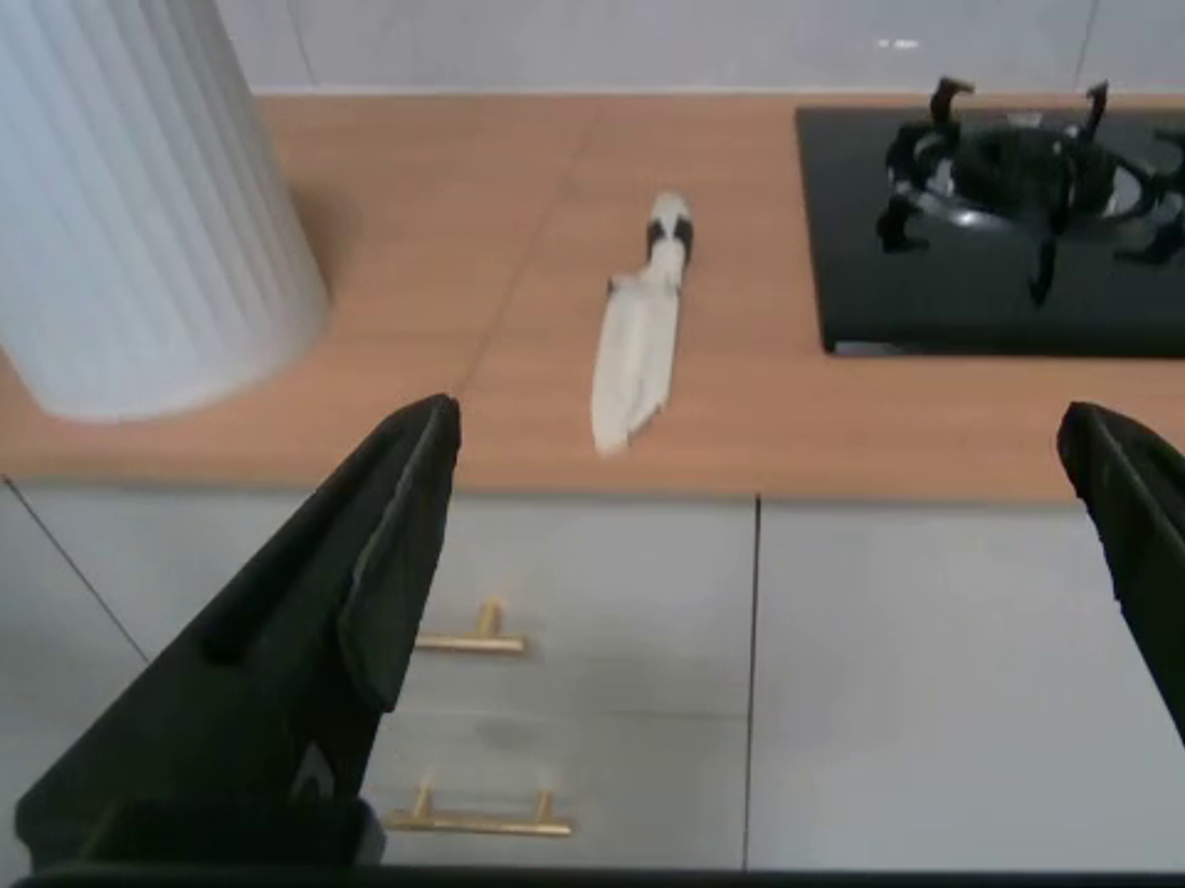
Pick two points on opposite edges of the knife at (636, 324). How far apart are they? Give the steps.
Real span ≈ 4.2 cm
Edge pixels: (602, 319), (675, 330)
Span in pixels = √((675 − 602)² + (330 − 319)²) = 74 px
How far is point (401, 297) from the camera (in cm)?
48.3
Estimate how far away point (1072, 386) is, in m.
0.426
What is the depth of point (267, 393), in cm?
42.5
